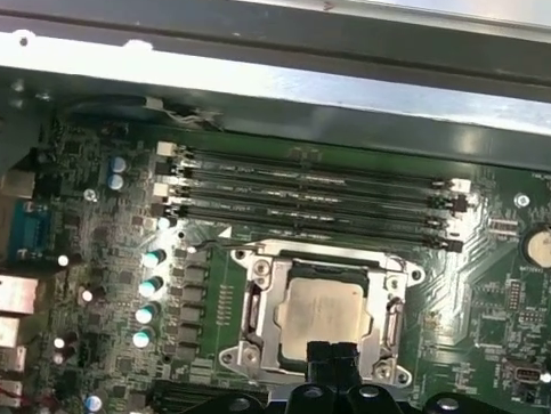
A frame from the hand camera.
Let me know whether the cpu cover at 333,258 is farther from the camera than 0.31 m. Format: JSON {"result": false}
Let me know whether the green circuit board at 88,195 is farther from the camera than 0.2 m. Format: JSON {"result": true}
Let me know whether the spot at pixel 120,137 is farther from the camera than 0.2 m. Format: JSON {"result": true}
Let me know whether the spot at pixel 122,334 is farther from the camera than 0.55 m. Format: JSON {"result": false}
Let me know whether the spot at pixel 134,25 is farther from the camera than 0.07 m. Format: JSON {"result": true}
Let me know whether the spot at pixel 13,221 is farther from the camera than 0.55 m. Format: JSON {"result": false}
